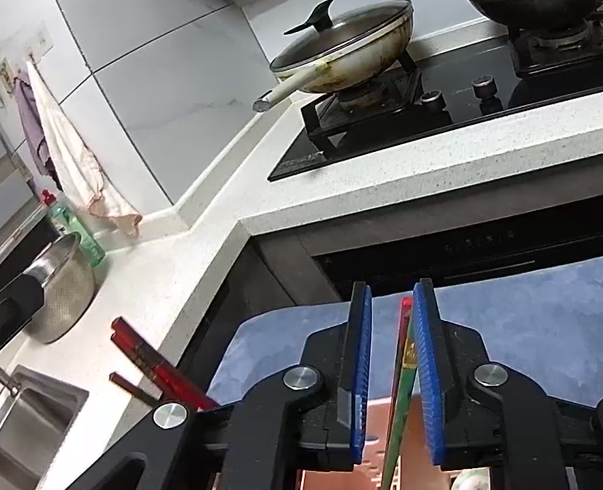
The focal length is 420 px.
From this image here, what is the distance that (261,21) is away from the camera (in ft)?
3.543

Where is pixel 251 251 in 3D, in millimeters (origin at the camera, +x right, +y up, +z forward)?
(-93, -13, 774)

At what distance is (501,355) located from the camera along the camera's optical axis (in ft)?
1.160

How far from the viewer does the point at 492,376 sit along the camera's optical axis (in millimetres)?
74

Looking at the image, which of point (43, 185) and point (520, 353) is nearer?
point (520, 353)

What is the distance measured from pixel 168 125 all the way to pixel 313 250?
1.292ft

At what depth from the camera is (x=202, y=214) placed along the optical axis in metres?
0.849

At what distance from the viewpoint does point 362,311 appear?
0.350 feet

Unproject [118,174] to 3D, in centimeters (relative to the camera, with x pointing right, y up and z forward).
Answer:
(-38.2, 13.1, 80.4)

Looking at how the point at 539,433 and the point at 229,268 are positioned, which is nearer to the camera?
the point at 539,433

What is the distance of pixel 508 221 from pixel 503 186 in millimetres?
73

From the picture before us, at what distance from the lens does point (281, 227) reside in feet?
2.374

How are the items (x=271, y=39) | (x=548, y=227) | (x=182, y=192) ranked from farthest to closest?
(x=271, y=39) → (x=182, y=192) → (x=548, y=227)

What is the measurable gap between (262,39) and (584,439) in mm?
1240

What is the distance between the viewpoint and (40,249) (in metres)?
1.030

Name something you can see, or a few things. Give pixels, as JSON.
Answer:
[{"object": "small white dish", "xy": [471, 487]}]

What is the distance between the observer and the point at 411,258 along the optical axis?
27.53 inches

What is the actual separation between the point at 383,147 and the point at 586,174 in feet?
1.082
